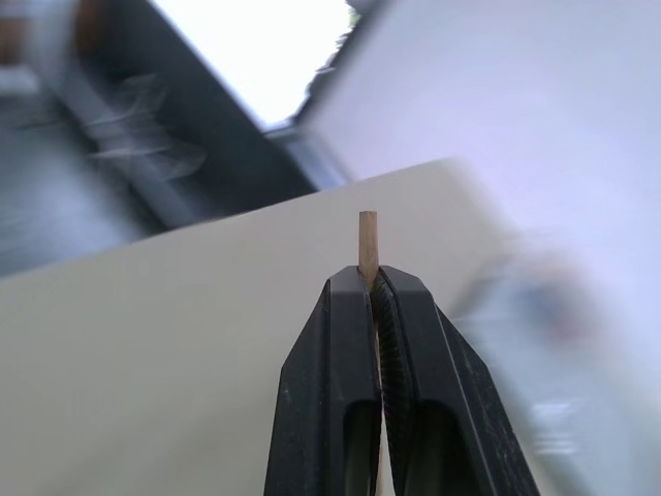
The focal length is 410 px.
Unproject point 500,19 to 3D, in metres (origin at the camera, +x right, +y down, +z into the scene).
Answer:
(0.303, -0.413, 0.721)

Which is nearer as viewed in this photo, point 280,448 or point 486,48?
point 280,448

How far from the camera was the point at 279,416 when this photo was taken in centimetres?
6.1

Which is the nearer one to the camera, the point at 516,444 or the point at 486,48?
the point at 516,444

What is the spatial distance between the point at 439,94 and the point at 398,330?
0.822 metres

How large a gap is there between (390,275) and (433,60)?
81.8 cm

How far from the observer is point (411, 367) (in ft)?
0.208

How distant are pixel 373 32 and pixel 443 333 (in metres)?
0.904

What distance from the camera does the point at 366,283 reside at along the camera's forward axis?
9.1cm

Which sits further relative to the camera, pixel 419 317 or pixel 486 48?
pixel 486 48

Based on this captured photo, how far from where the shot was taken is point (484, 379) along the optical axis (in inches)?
2.54

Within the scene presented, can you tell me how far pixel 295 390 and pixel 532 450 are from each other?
0.361 meters

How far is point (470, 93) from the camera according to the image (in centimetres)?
76.9

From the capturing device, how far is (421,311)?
73mm

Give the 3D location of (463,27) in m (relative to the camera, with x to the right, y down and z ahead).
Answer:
(0.246, -0.413, 0.750)

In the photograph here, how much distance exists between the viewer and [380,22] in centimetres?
82.6

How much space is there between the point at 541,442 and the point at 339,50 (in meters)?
0.833

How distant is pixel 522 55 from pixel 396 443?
82.2cm

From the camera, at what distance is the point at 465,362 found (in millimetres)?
67

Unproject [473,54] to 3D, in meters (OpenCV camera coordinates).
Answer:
(0.265, -0.364, 0.751)

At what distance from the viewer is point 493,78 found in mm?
745
